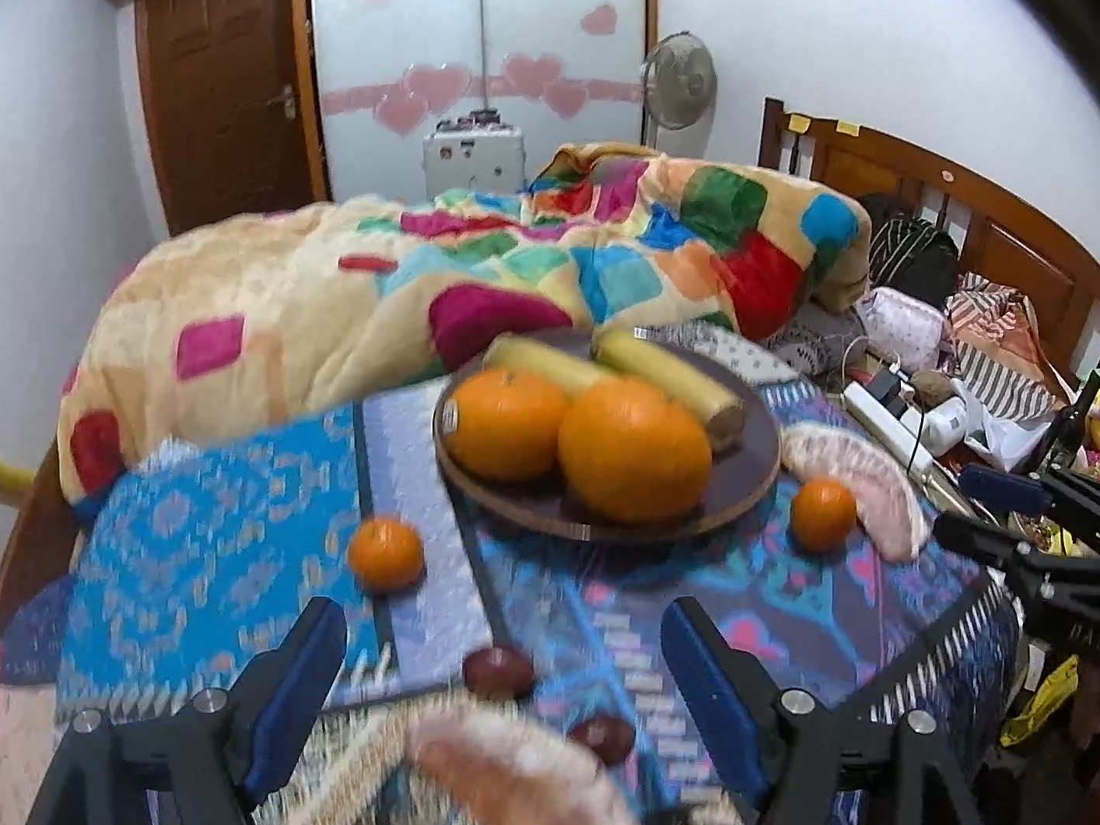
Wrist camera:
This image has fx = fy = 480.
Width-wise, the small tangerine comes in at 1.4 inches.
Straight-line distance, the colourful quilt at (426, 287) to the pink pomelo segment at (543, 816): 18.2 inches.
Going straight from the dark round plate at (757, 482) to the small tangerine at (387, 556) covers 6.9 inches.
